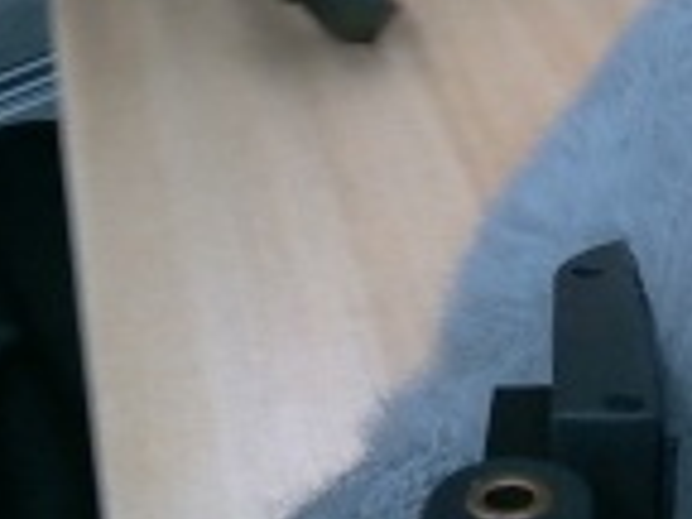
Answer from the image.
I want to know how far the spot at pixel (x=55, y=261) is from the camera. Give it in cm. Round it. 34cm
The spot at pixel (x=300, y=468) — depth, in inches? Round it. 7in
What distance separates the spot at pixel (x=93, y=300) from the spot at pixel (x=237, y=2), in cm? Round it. 9cm
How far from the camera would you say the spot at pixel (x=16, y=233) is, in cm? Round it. 36cm
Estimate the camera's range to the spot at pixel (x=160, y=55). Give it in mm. 274mm
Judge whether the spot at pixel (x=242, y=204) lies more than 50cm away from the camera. no
